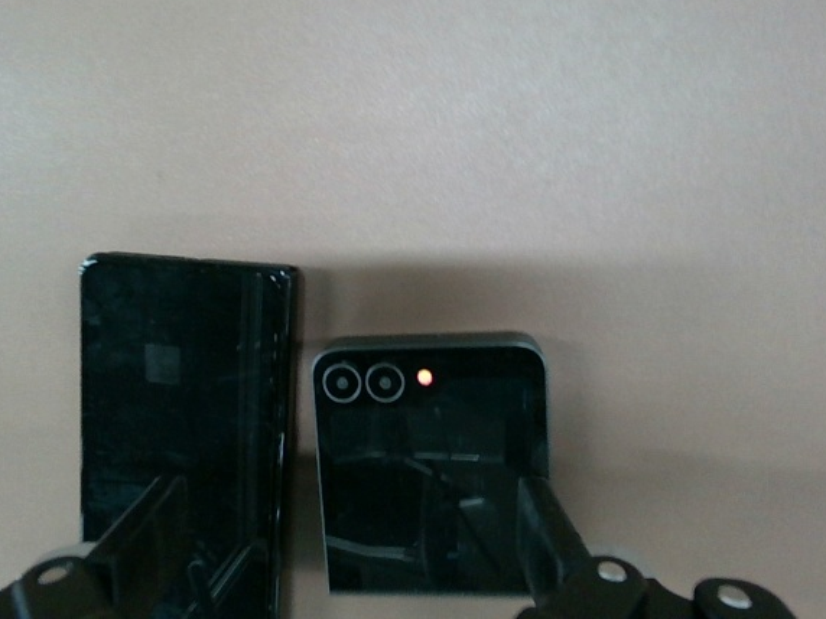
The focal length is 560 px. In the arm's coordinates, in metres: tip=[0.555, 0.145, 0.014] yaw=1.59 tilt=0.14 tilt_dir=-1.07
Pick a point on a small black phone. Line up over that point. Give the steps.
Small black phone: pixel (428, 468)
Where the gripper would land: (357, 480)
Gap right in the picture ≈ 0.022 m
Gap up in the picture ≈ 0.005 m
Picture right, in the arm's axes = (cos(yaw), sin(yaw)) = (cos(1.59), sin(1.59)) = (-0.019, 1.000)
Picture up, in the arm's axes = (-sin(yaw), cos(yaw)) = (-1.000, -0.019)
Move = gap right × picture right + gap up × picture up = 0.022 × (-0.019, 1.000) + 0.005 × (-1.000, -0.019) = (-0.005, 0.022) m
Target = tip + move = (0.555, 0.145) + (-0.005, 0.022) = (0.550, 0.167) m
Distance to move = √((-0.005)² + 0.022²) = 0.023 m
Lined up already (within 0.02 m)? 0.023 ≥ 0.02, so no
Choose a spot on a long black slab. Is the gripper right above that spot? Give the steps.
Long black slab: pixel (182, 416)
Where the gripper would land: (357, 480)
Gap right in the picture ≈ -0.058 m
Gap up in the picture ≈ 0.016 m
Picture right, in the arm's axes = (cos(yaw), sin(yaw)) = (cos(1.59), sin(1.59)) = (-0.019, 1.000)
Picture up, in the arm's axes = (-sin(yaw), cos(yaw)) = (-1.000, -0.019)
Move = gap right × picture right + gap up × picture up = -0.058 × (-0.019, 1.000) + 0.016 × (-1.000, -0.019) = (-0.015, -0.058) m
Target = tip + move = (0.555, 0.145) + (-0.015, -0.058) = (0.540, 0.087) m
Distance to move = √((-0.015)² + (-0.058)²) = 0.060 m
Lined up (within 0.02 m)? 0.060 ≥ 0.02, so no
